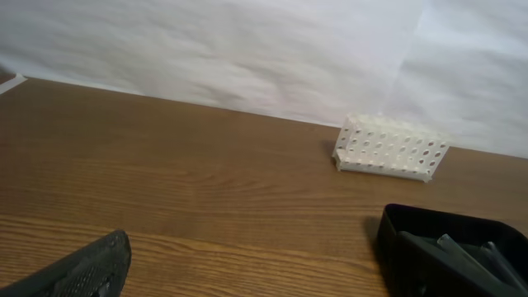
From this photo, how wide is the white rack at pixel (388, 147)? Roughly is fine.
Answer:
97 millimetres
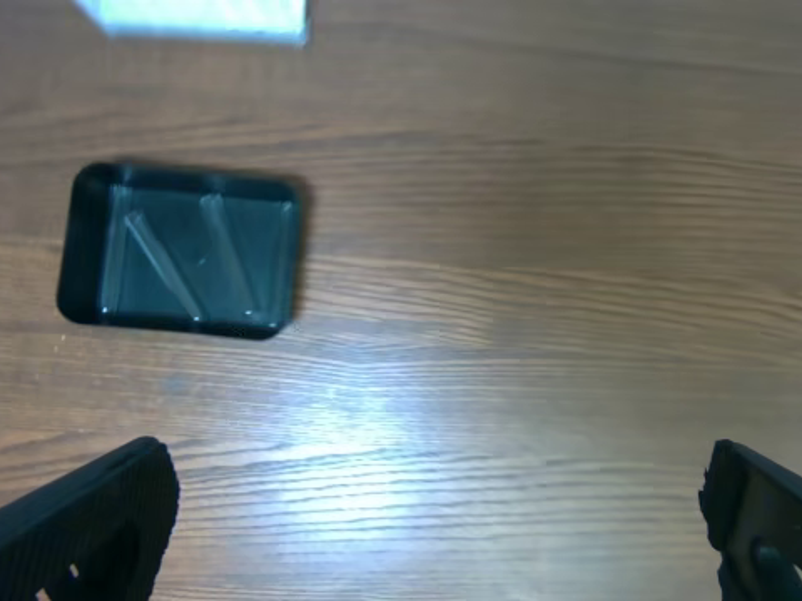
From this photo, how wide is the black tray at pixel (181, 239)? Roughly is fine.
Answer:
183 millimetres
